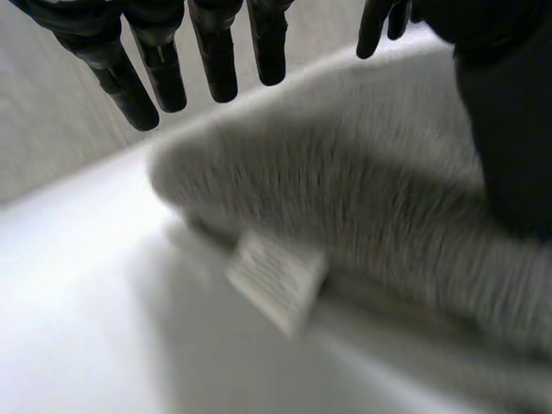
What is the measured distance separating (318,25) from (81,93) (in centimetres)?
53.5

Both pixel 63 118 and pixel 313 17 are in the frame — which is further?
pixel 313 17

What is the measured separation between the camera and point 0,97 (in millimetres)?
491

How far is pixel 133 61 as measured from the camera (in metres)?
0.579

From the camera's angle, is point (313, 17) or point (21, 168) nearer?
point (21, 168)

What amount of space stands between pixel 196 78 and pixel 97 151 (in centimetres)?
22.7

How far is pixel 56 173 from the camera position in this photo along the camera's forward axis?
1.809 ft

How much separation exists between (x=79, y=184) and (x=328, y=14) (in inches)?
25.93

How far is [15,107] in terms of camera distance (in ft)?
1.649

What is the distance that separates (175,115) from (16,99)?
24.1 cm

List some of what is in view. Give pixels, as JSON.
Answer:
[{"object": "small white label", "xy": [276, 280]}]

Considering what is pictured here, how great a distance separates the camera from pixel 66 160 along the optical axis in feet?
1.824

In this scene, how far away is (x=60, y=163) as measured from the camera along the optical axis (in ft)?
1.810

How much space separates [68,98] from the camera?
53.9 centimetres

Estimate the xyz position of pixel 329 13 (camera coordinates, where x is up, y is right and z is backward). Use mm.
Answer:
(464, 125, -794)

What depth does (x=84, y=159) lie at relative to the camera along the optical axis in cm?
57.2

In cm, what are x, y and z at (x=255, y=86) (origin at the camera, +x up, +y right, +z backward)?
(26.5, -4.5, -72.6)
